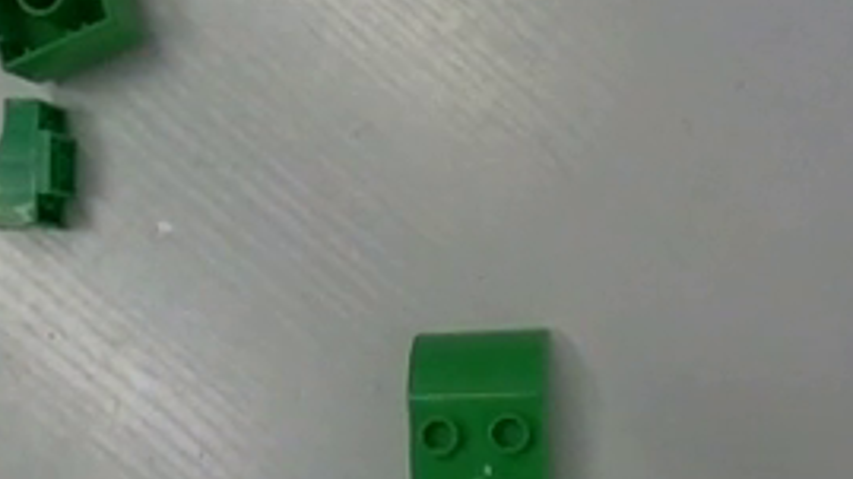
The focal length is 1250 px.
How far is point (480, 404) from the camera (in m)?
0.29
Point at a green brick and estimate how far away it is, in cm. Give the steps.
Position in the image: (474, 382)
Opposite edges: (410, 433), (546, 433)
Size in the image = 546 - 410 = 136 px
Actual size ≈ 3.1 cm
Distance = focal length · actual size / size in the image = 1250 · 3.1 / 136 = 28.5 cm
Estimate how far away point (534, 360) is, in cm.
29.1
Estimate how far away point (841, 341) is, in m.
0.29
